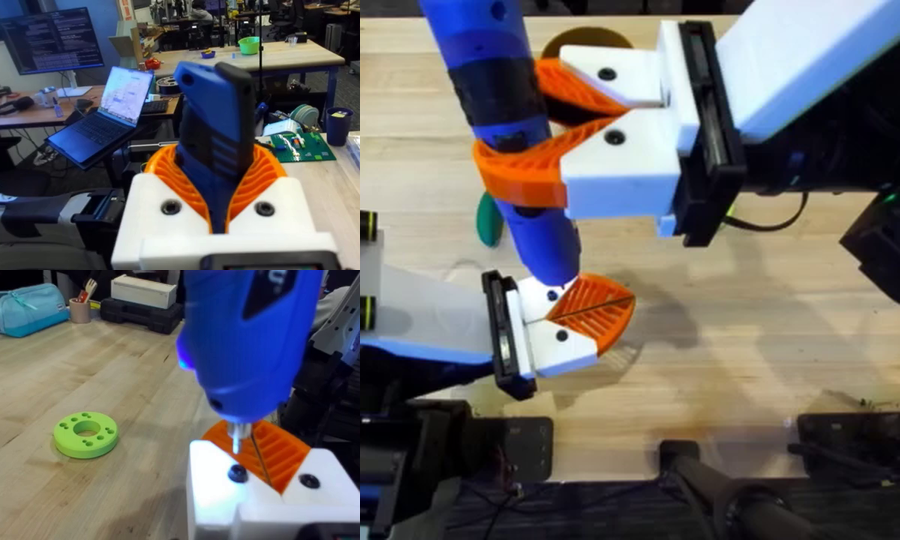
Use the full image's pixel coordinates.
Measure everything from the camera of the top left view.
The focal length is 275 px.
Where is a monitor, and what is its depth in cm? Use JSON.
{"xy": [55, 39], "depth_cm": 172.1}
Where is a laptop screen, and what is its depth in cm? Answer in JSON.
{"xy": [124, 93], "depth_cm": 112.0}
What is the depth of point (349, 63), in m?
4.28
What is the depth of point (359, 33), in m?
4.13
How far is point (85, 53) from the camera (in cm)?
175.9
